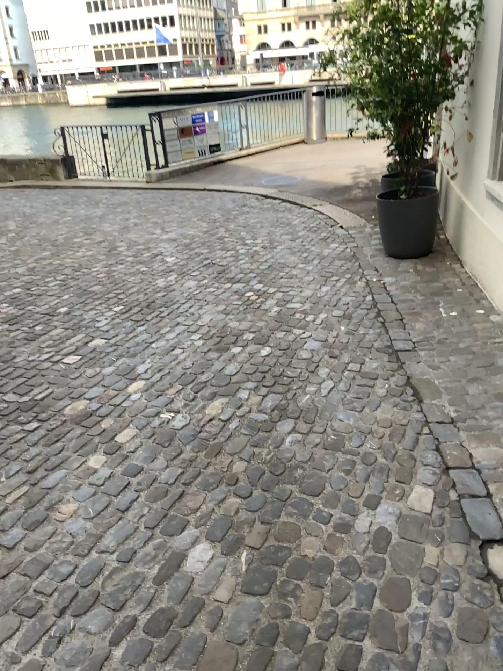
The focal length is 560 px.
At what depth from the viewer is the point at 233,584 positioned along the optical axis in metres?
1.85

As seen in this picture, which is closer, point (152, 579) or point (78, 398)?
point (152, 579)

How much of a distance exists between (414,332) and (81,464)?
2224 mm

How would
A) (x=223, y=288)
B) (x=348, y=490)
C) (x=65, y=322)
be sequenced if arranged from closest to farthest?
1. (x=348, y=490)
2. (x=65, y=322)
3. (x=223, y=288)

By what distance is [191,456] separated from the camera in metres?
2.53

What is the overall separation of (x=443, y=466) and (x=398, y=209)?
2.98 metres

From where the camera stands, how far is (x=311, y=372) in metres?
3.21

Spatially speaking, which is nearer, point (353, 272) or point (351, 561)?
point (351, 561)

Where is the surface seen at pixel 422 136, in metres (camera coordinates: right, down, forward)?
(1.42, -1.59, 4.61)

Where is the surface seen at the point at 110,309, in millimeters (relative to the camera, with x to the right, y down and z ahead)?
(-1109, -149, 4398)

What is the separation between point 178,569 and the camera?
6.33 ft

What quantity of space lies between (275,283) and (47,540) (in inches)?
119

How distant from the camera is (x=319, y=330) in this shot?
148 inches

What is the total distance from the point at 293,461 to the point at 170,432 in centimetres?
64

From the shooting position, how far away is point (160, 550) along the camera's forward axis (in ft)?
6.59

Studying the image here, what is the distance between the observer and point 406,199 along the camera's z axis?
482cm

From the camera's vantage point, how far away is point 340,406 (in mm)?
2857

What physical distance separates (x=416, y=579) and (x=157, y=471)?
1.15 m

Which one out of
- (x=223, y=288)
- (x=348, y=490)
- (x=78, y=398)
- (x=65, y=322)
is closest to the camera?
(x=348, y=490)

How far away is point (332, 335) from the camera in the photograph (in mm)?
3678

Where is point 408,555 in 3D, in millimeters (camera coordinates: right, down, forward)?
(548, 787, 1925)

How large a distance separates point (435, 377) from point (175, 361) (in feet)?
5.01

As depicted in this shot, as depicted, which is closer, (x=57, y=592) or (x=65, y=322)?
(x=57, y=592)
